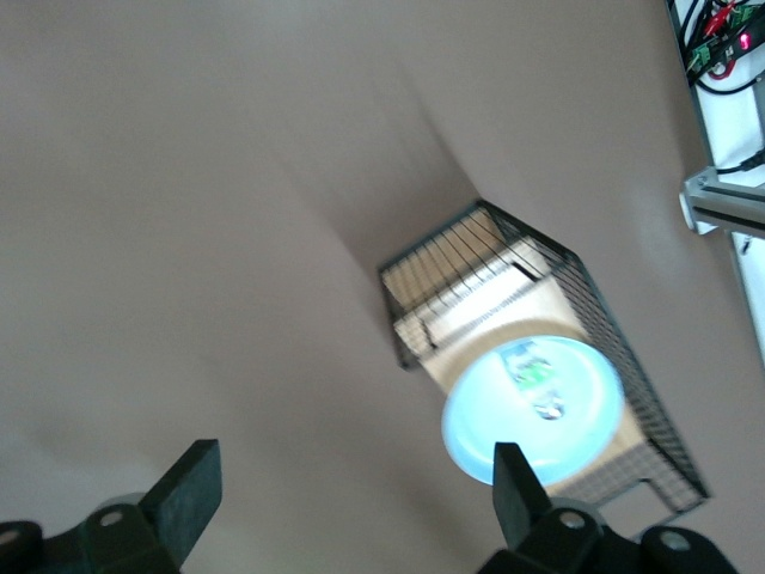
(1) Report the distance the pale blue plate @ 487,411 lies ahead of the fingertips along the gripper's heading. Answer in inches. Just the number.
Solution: 12.6
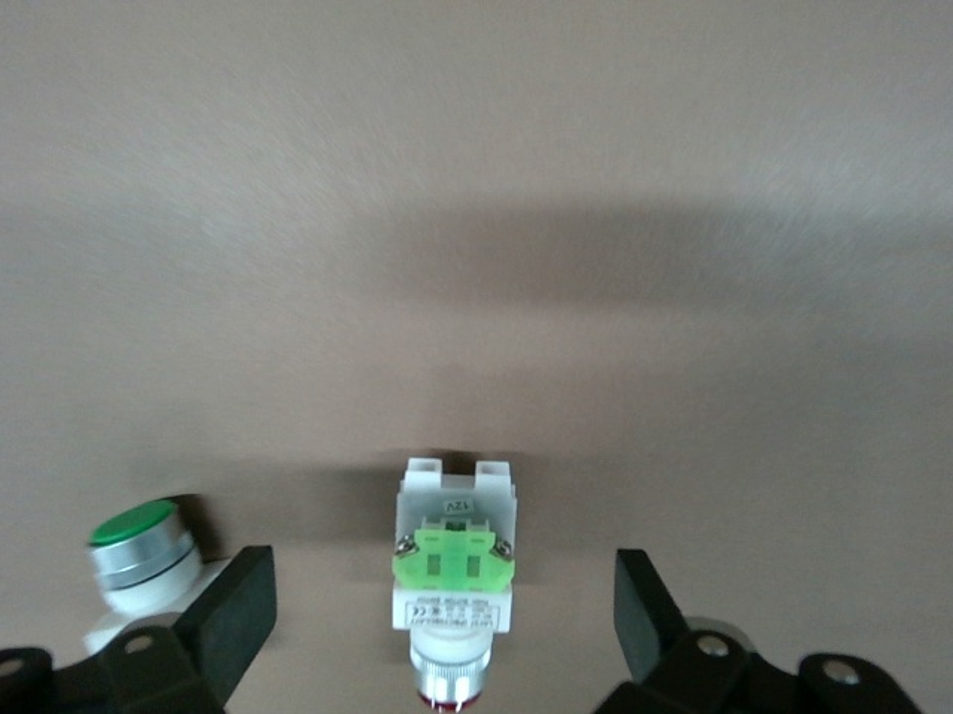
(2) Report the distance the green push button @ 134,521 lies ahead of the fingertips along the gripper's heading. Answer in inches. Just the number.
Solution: 0.8
